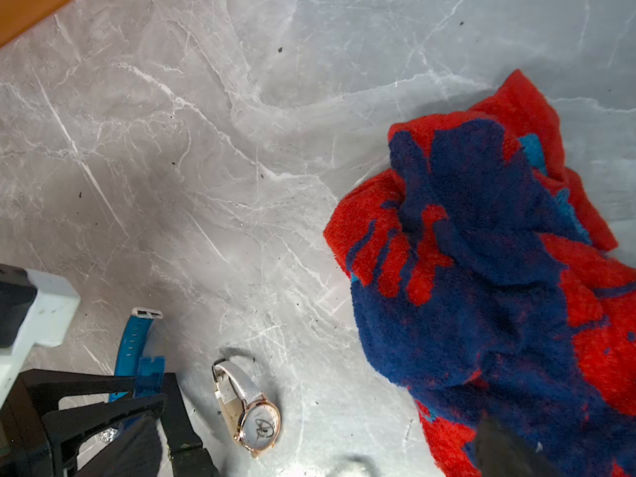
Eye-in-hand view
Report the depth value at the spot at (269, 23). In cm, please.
Roughly 30.2 cm
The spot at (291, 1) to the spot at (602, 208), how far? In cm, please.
Roughly 27.4 cm
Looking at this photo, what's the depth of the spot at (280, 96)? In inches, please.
Roughly 11.2 in
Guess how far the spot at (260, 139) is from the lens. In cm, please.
Roughly 28.6 cm
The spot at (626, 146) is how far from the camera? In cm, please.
Roughly 17.8 cm
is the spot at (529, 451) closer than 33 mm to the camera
Nope
